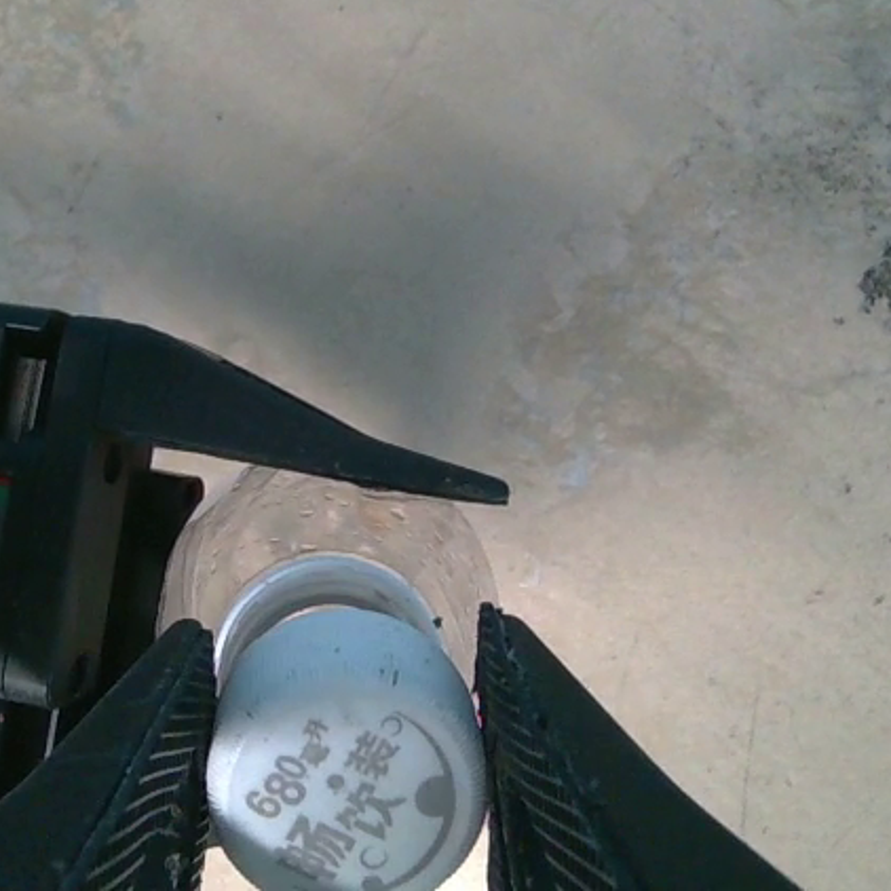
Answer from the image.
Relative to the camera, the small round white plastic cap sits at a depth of 8 cm.
